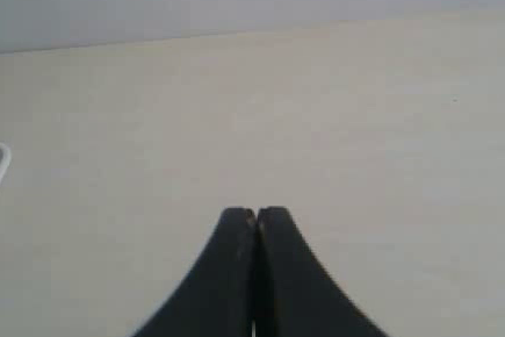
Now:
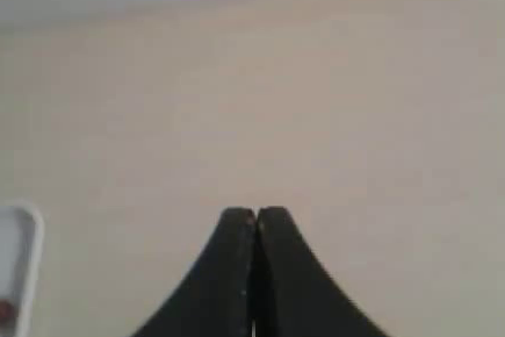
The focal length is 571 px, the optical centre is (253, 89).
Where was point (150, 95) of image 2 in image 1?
[120, 92]
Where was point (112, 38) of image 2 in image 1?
[95, 62]
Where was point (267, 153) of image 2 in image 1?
[213, 121]
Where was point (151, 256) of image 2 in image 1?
[101, 176]
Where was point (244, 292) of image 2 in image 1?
on the gripper
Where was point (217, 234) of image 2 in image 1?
on the gripper
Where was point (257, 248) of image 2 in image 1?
on the gripper
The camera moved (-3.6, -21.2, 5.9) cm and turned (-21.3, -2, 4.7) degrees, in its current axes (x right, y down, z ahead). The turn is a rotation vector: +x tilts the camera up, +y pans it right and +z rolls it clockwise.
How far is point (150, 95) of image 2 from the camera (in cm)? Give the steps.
Match in image 1: (120, 92)
Lens distortion: small
With the camera's turn undone = (120, 92) rotated by (21.3, 2, -4.7) degrees = (124, -118)
Parallax in y = -118 - 95 = -213 px
Pixels from centre = -118 - 89 = -207 px
Depth = (focal length × move down - pixels from centre × move ahead) / parallax = (571 × (-21.2) - (-207) × 5.9) / (-213) = (-12105.2 - (-1221.3)) / (-213) = -10883.9 / (-213) = 51.1 cm
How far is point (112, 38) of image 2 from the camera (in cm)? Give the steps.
Match in image 1: (95, 62)
Lens distortion: small
With the camera's turn undone = (95, 62) rotated by (21.3, 2, -4.7) degrees = (93, -150)
Parallax in y = -150 - 38 = -188 px
Pixels from centre = -150 - 89 = -239 px
Depth = (focal length × move down - pixels from centre × move ahead) / parallax = (571 × (-21.2) - (-239) × 5.9) / (-188) = (-12105.2 - (-1410.1)) / (-188) = -10695.1 / (-188) = 56.9 cm
